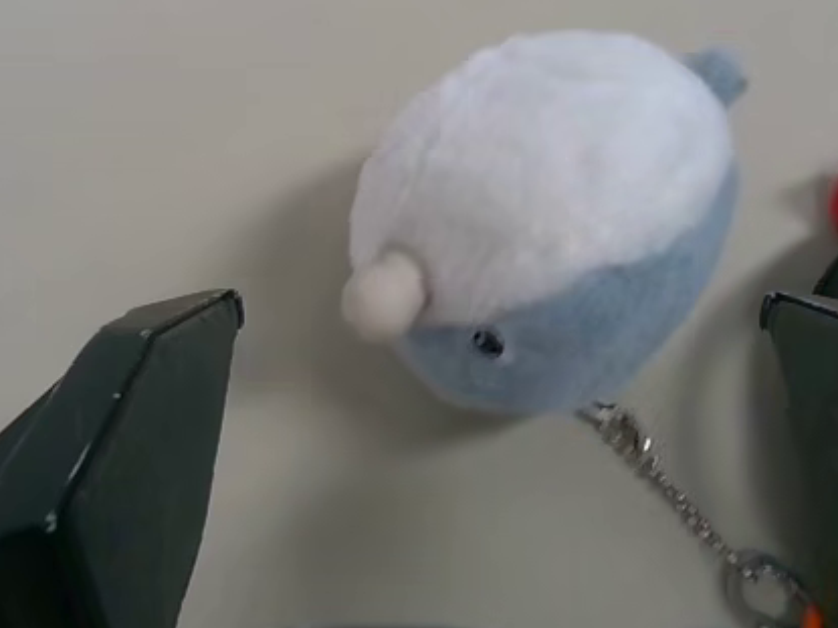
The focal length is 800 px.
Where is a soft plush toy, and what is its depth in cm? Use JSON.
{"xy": [542, 215], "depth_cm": 12.4}
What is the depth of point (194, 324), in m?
0.086
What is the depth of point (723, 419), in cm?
16.5
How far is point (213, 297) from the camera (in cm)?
9.8
